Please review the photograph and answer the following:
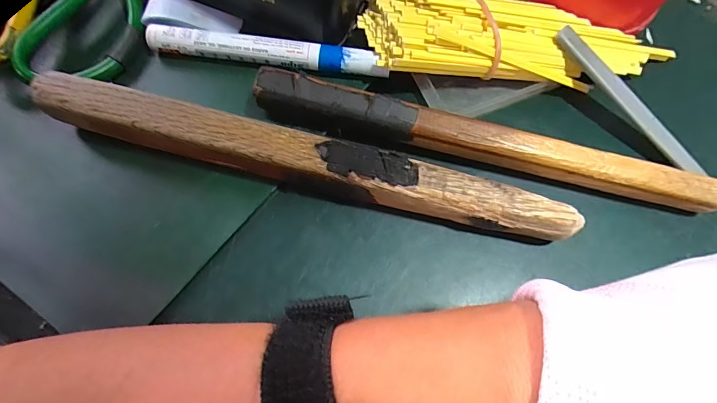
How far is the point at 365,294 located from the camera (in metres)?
0.202

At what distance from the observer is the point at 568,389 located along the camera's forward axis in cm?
9.6

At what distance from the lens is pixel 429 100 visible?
0.789ft

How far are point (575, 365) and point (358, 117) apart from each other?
152mm

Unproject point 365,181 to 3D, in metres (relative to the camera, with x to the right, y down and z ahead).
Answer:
(0.004, -0.010, 0.194)

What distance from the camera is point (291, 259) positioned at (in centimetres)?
20.6

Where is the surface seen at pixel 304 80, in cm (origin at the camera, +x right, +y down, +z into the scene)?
(-2.9, -6.6, 21.3)

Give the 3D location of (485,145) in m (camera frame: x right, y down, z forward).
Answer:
(0.067, -0.030, 0.210)

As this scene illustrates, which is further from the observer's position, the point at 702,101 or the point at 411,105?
the point at 702,101

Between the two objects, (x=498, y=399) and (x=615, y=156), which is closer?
(x=498, y=399)

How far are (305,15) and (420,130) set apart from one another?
0.313ft

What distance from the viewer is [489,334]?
0.365ft

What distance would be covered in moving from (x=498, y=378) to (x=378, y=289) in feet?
0.345

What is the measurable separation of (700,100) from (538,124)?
11.3cm

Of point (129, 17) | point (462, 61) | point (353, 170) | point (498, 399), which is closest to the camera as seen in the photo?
point (498, 399)

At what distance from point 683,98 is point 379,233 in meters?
0.222

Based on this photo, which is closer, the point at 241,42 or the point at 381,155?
the point at 381,155

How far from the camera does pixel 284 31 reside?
244mm

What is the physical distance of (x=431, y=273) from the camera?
8.24 inches

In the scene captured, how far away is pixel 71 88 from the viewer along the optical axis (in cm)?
20.2

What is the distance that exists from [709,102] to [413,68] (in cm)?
20.0

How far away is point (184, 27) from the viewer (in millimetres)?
238

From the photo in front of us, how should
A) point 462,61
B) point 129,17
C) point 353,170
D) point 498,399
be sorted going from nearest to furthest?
point 498,399
point 353,170
point 462,61
point 129,17
